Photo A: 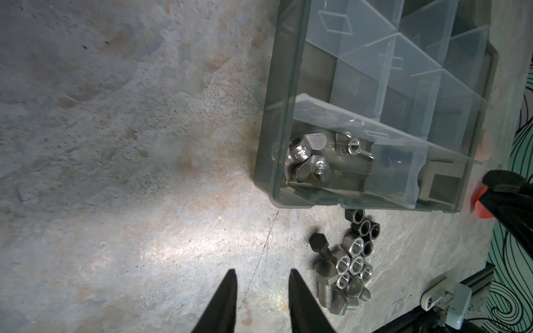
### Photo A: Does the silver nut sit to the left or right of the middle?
Right

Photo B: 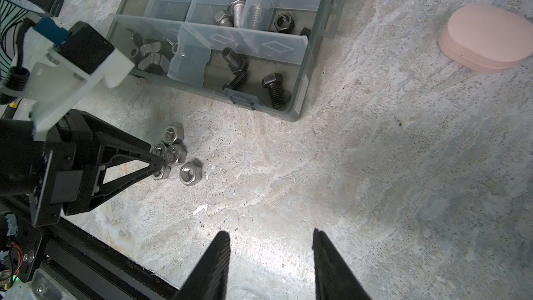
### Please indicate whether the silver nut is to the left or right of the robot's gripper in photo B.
Left

